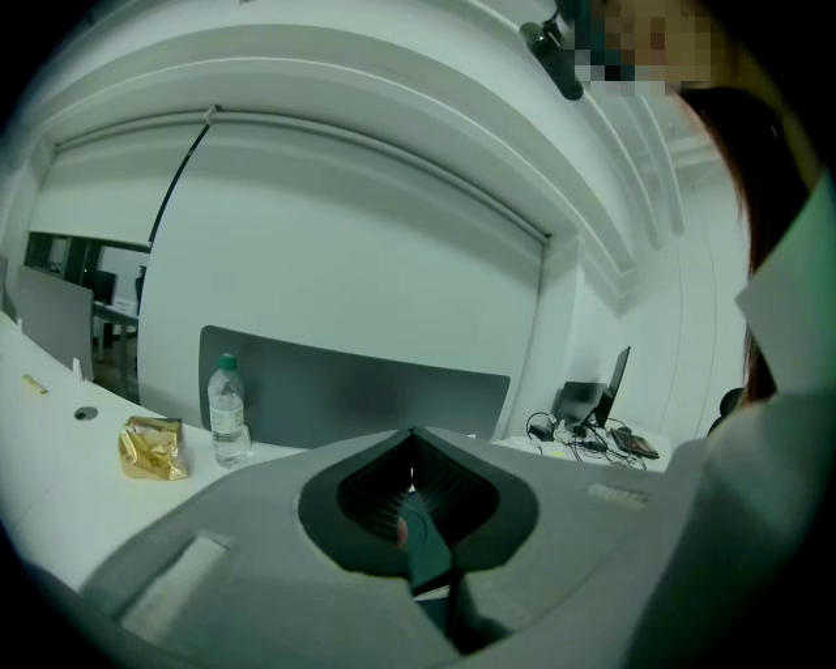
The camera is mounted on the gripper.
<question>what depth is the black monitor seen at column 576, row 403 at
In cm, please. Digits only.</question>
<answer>85.7</answer>
